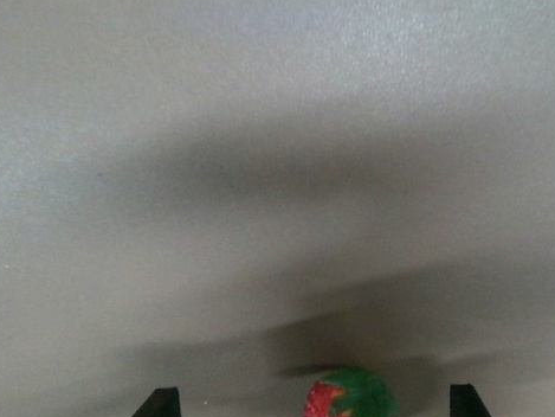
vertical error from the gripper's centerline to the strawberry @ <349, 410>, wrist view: down: 0.3 cm
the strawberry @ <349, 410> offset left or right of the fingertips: right: 1.2 cm
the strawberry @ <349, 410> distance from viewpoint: 15.7 cm
